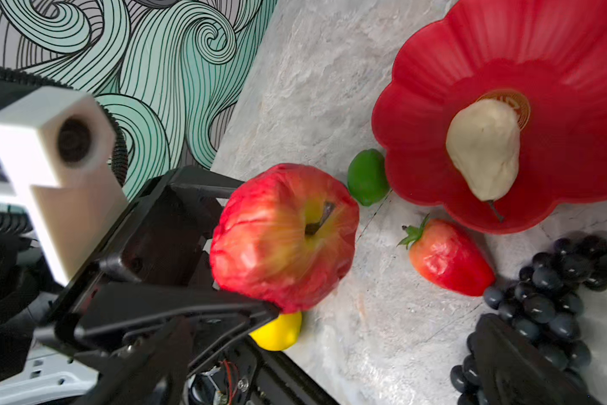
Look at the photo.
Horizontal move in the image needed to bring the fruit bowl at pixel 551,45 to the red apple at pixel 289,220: left.
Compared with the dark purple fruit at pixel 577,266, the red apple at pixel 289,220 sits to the left in the photo.
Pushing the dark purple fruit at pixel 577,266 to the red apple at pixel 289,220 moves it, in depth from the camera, closer
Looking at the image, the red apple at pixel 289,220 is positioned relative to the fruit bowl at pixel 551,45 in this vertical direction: down.
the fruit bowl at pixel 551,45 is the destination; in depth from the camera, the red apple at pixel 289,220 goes farther
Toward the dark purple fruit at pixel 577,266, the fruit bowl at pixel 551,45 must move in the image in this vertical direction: down.
